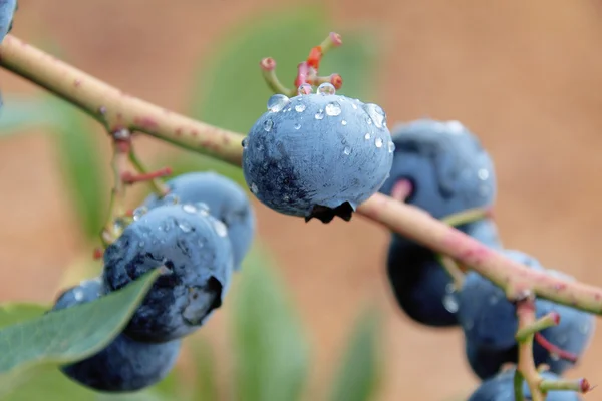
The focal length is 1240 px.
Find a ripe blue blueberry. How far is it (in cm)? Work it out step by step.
Location: (317, 154)
Opposite edges: (243, 168), (391, 142)
Size in the image = √((391 − 243)² + (168 − 142)²) = 150 px
Real size ≈ 1.5 cm
Distance from the camera = focal length × real size ÷ size in the image = 1240 × 1.5 ÷ 150 = 12.4 cm
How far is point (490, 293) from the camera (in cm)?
15.3
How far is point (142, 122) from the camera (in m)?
0.14
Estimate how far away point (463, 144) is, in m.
0.17
